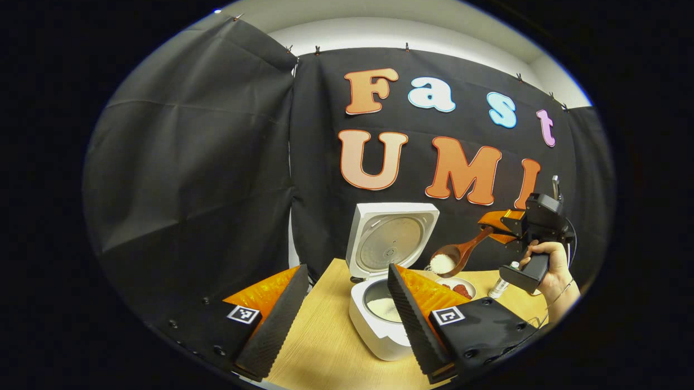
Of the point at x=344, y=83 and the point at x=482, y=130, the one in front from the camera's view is the point at x=482, y=130.
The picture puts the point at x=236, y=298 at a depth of 3 inches.
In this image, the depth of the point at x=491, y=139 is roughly 21 inches.
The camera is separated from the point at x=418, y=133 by 27 inches.
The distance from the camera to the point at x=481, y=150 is 22 inches.
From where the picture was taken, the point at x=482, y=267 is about 26 inches away.
